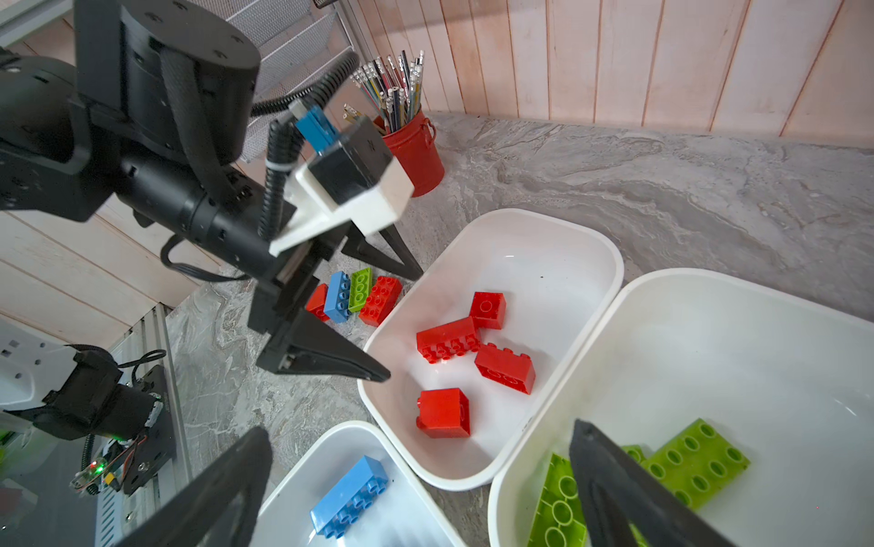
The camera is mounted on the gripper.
- Imagine walking toward the camera from a point far beyond both objects along its line of sight. Which would you reach first, the lime green brick located at x=696, y=464 or the blue brick located at x=338, y=312?
- the blue brick
- Would a robot that believes the lime green brick located at x=696, y=464 is further left than the blue brick located at x=338, y=312 in this view be mistaken?
- yes
- Using a heat-style depth colormap where near is light and far is dark, would the lime green brick located at x=696, y=464 or the blue brick located at x=338, y=312 be the darker patch? Answer the blue brick located at x=338, y=312 or the lime green brick located at x=696, y=464.
- the blue brick
- If you tore the picture into two strips with a vertical tear separating the lime green brick located at x=696, y=464 from the blue brick located at x=338, y=312, which strip would the lime green brick located at x=696, y=464 be on, the left or right strip?
- right
